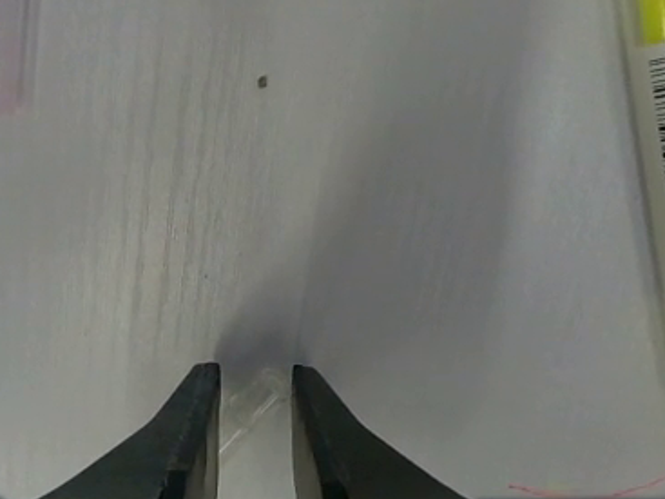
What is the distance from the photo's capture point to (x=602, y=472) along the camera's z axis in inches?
5.90

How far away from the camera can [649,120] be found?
0.411ft

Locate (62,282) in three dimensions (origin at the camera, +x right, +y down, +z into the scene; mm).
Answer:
(-58, 7, 147)

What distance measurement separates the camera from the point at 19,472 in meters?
0.16

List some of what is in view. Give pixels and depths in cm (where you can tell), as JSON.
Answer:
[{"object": "clear pinkish cap", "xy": [2, 15]}, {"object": "yellow pen", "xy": [664, 120], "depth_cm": 12.4}, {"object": "small clear pen cap", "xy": [256, 400]}]

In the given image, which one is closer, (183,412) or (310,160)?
(183,412)

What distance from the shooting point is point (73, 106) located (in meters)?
0.14

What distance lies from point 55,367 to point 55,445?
0.02m

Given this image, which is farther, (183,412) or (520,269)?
(520,269)

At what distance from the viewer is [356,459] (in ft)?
0.30

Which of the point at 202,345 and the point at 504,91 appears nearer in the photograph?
the point at 504,91

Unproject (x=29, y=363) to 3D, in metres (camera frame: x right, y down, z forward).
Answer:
(-0.069, 0.026, 0.154)

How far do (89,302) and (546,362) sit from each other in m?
0.10

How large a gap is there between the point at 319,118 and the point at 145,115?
33 millimetres

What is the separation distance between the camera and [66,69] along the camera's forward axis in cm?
13.3

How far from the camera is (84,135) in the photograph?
0.450 feet

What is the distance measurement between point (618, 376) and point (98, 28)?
120mm

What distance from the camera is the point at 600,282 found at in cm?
13.8
